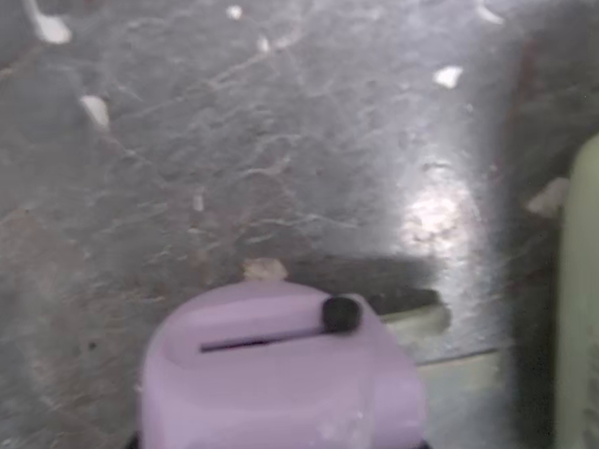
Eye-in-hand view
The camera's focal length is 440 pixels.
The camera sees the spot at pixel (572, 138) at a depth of 74 millimetres.
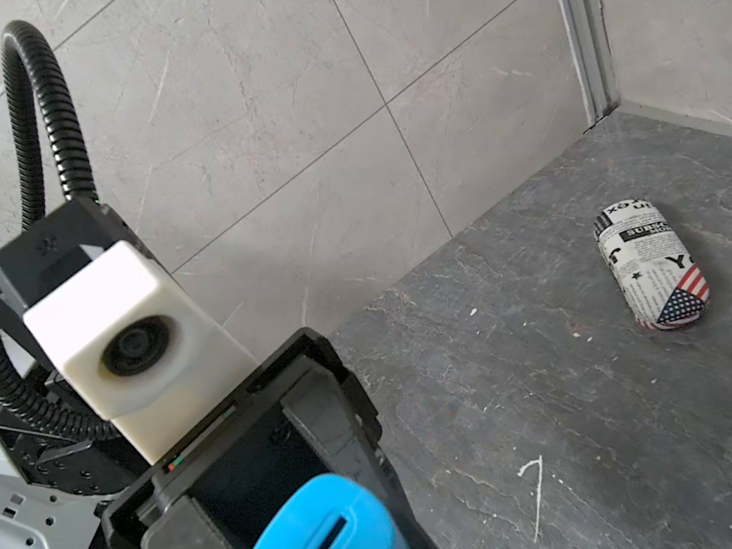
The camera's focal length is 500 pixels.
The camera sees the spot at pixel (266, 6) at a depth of 602 millimetres.
